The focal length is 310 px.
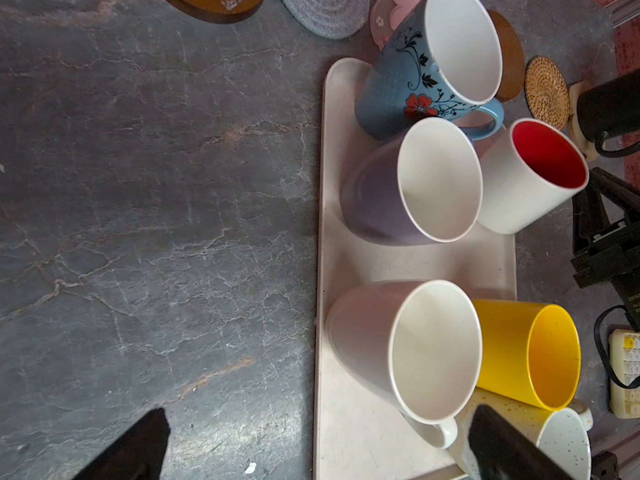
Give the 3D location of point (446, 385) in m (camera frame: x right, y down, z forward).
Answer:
(0.088, 0.095, 0.211)

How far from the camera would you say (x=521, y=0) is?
0.464 metres

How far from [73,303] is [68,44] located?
0.160 metres

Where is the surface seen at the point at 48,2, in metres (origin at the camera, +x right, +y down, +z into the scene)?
(-0.177, -0.145, 0.204)

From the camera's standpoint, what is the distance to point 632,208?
269 mm

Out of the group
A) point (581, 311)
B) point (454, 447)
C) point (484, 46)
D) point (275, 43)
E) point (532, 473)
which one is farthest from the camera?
point (581, 311)

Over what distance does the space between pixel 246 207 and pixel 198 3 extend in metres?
0.147

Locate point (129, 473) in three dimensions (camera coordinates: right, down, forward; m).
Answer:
(-0.048, 0.055, 0.075)

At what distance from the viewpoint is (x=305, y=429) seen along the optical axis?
0.837 feet

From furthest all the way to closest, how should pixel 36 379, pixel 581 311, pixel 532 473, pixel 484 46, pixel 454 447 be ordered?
1. pixel 581 311
2. pixel 454 447
3. pixel 484 46
4. pixel 36 379
5. pixel 532 473

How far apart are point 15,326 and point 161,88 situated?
17.2 cm

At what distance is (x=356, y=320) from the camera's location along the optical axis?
0.699 ft

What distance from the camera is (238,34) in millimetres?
261

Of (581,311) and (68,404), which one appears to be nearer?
(68,404)

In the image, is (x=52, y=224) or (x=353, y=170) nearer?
(x=52, y=224)

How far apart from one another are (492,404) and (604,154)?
1.397 feet

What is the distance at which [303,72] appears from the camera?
0.935ft

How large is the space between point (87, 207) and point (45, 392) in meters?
0.110

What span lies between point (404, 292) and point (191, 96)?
0.680 feet

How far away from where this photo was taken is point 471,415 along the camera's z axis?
0.938ft

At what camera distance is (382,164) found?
22.8 cm

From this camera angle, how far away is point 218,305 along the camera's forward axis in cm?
23.3

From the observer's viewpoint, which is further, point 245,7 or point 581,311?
point 581,311
